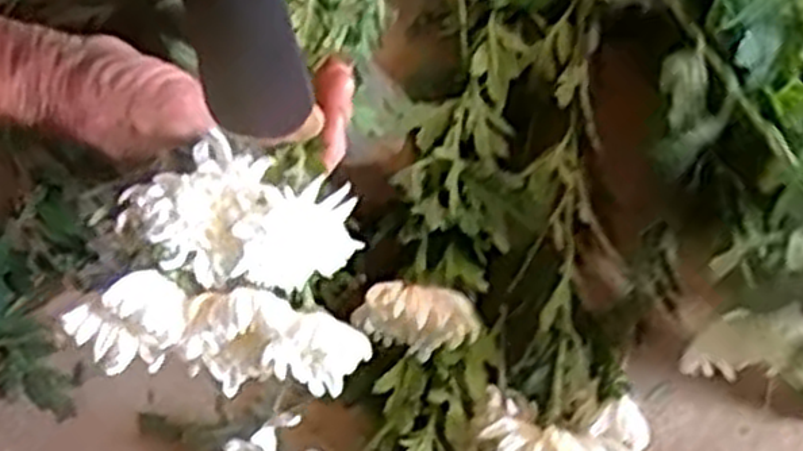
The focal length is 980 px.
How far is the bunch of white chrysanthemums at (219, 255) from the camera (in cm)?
38.3
